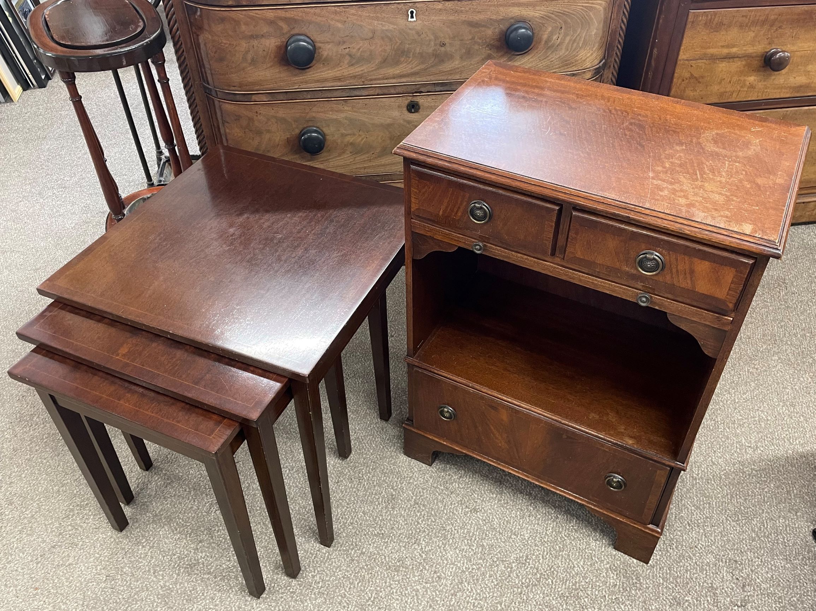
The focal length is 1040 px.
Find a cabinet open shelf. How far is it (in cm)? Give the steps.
Position in the image: (573, 362)
Edge pixels: (441, 321), (695, 401)
Apparent size = sqrt((695 - 441)^2 + (401 - 321)^2) = 266 px
Physical size ≈ 45.3 cm
Distance from the camera = focal length * physical size / apparent size = 1040 * 45.3 / 266 = 177.1 cm
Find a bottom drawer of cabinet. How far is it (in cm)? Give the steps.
Position in the image: (536, 447)
Edge pixels: (409, 391), (658, 498)
Apparent size = sqrt((658 - 409)^2 + (498 - 391)^2) = 271 px
Physical size ≈ 45.8 cm
Distance from the camera = focal length * physical size / apparent size = 1040 * 45.8 / 271 = 175.8 cm
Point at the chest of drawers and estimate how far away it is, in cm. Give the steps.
Position in the image: (583, 278)
Edge pixels: (543, 482), (624, 90)
Apparent size = sqrt((624 - 543)^2 + (482 - 90)^2) = 400 px
Physical size ≈ 60.4 cm
Distance from the camera = focal length * physical size / apparent size = 1040 * 60.4 / 400 = 157.0 cm
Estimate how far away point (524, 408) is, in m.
1.702
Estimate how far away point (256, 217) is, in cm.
175.8
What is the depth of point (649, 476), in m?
1.662
